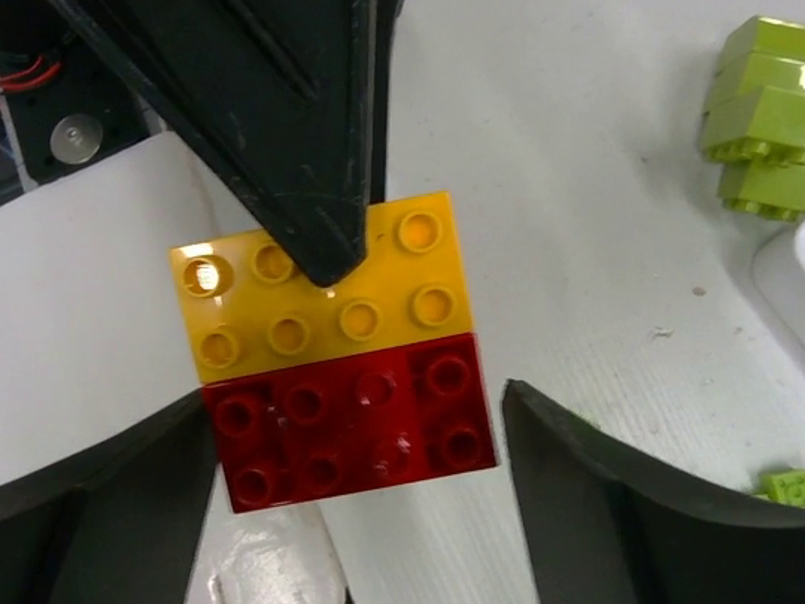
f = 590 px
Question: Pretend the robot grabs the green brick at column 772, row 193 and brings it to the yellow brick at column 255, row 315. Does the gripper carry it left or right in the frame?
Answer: left

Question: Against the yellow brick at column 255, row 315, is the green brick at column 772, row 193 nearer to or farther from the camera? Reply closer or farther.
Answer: farther

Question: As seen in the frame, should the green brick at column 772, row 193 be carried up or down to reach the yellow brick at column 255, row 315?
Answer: down

